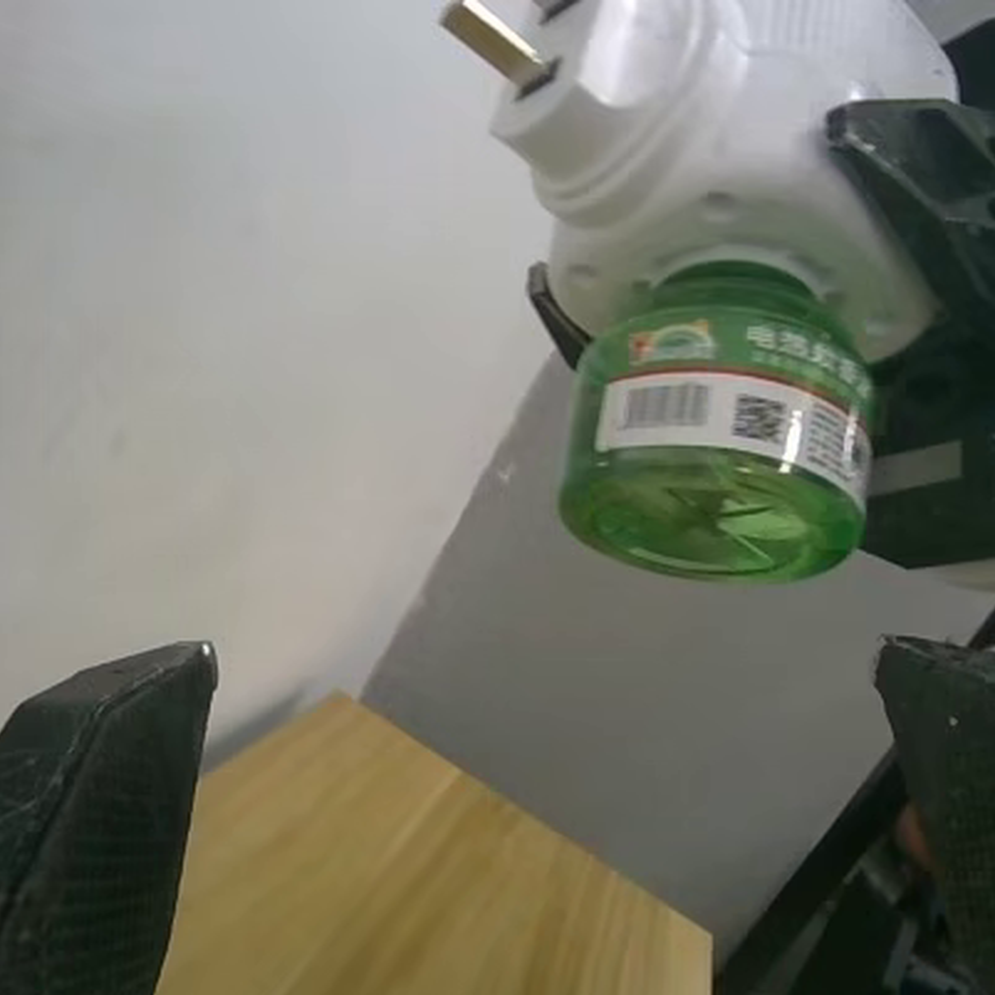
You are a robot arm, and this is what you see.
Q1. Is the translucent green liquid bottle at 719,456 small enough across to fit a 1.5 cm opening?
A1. No

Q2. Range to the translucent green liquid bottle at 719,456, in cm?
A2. 11.7

